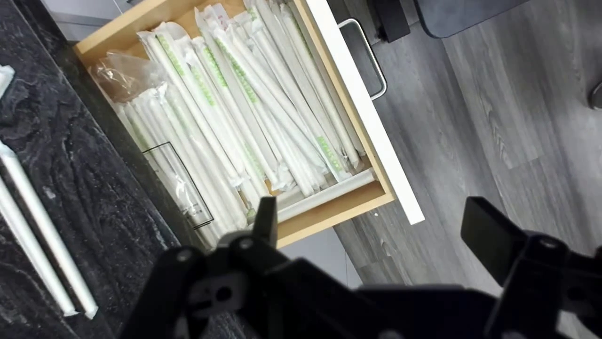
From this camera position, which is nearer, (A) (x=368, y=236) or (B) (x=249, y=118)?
(B) (x=249, y=118)

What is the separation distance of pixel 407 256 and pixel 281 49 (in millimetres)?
1164

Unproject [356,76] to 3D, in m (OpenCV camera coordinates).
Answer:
(0.059, -0.105, 0.382)

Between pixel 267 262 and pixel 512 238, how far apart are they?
89 mm

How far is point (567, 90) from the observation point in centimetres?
116.4

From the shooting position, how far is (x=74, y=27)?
0.415 m

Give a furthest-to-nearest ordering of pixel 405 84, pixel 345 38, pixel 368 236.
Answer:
pixel 368 236 → pixel 405 84 → pixel 345 38

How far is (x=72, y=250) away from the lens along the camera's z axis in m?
0.424

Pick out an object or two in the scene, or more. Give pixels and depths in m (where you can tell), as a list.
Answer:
- drawer (368, 112): 0.394 m
- clear bag (169, 160)

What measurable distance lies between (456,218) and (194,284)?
4.543 feet

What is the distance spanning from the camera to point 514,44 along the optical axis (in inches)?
44.12

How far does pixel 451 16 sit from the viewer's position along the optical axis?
0.362 metres

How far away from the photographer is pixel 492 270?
0.135 meters

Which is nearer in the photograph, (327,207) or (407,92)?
(327,207)

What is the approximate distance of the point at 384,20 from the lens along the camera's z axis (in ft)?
3.413

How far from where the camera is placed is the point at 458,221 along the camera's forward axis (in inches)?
52.47

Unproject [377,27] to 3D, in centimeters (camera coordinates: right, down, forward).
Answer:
(23.8, -46.2, 111.3)

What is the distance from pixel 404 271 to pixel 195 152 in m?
1.178
